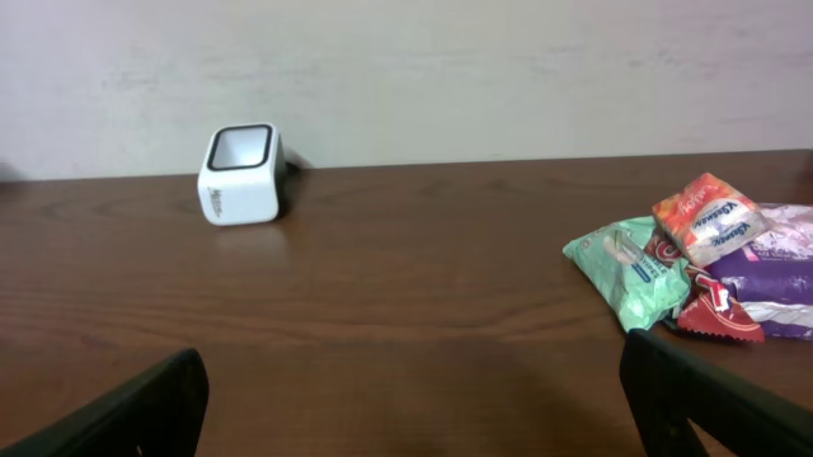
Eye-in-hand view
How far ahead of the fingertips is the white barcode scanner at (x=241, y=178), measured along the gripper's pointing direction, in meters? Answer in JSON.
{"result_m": 0.373}

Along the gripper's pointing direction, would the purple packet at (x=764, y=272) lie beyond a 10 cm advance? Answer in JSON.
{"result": true}

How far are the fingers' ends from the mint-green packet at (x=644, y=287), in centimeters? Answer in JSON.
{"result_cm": 27.4}

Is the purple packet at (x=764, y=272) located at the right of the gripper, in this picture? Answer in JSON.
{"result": true}

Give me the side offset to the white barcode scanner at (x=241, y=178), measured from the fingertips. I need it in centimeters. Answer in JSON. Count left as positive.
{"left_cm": 18.5}

